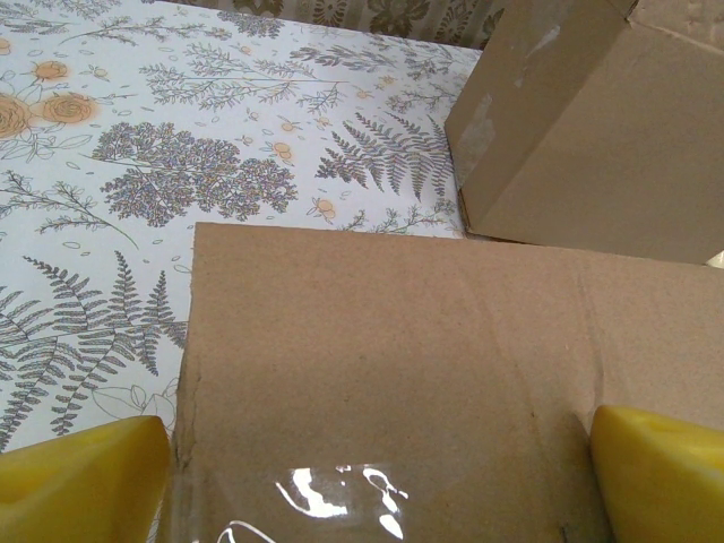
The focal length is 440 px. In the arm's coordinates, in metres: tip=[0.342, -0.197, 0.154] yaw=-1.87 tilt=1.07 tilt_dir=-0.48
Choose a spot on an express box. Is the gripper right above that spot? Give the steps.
Express box: at (588, 125)
Going straight down, the gripper lands at: (374, 433)
Gap right in the picture: about 0.143 m
Gap up in the picture: about 0.188 m
Picture right, in the arm's axes = (cos(yaw), sin(yaw)) = (cos(-1.87), sin(-1.87)) = (-0.295, -0.956)
Picture up, in the arm's axes = (-sin(yaw), cos(yaw)) = (0.956, -0.295)
Move = gap right * picture right + gap up * picture up = 0.143 * (-0.295, -0.956) + 0.188 * (0.956, -0.295) = (0.138, -0.192) m
Goal = tip + move = (0.342, -0.197) + (0.138, -0.192) = (0.480, -0.389) m
Length of the move = sqrt(0.138^2 + (-0.192)^2) = 0.236 m
Lined up (within 0.02 m)? 0.236 >= 0.02, so no
